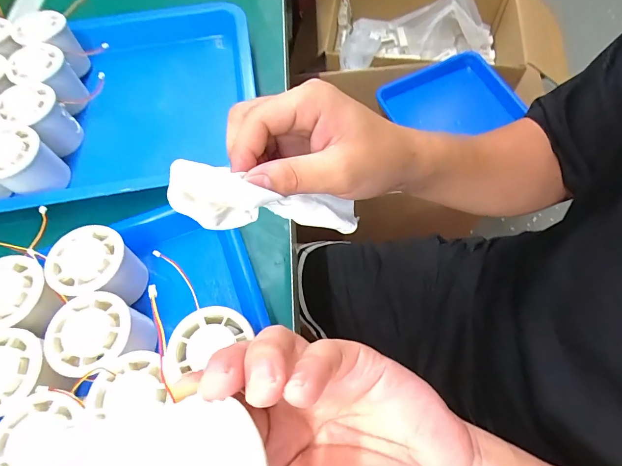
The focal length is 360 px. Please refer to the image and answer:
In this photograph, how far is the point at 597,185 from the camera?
0.28 m

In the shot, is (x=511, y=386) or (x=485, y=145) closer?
(x=485, y=145)

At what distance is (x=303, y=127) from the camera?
21.3 centimetres

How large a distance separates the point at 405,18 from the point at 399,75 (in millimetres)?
407

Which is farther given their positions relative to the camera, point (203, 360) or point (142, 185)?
point (142, 185)

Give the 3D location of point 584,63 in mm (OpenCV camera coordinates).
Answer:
(1373, -851, 1753)

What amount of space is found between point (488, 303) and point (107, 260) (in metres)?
0.38

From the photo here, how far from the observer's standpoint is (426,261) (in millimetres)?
492

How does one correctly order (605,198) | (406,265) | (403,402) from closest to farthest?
(403,402)
(605,198)
(406,265)

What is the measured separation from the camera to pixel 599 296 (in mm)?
290

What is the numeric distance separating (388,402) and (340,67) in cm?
91.6

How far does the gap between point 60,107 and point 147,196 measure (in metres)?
0.14

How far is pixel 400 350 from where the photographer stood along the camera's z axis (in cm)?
42.9

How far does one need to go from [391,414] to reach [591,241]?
0.814 ft

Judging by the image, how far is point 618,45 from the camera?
272mm

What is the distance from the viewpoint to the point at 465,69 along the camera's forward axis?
85.3 cm

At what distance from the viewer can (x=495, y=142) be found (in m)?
0.30

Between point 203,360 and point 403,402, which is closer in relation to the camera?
point 403,402

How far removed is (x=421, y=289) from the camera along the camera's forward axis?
469mm

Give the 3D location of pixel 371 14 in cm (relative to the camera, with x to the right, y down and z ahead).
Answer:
(21.1, -75.7, 122.3)

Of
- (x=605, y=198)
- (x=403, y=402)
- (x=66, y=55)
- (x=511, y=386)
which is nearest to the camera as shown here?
(x=403, y=402)

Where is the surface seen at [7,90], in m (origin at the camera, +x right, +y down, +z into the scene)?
(-0.298, -0.141, 0.357)

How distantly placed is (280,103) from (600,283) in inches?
11.54
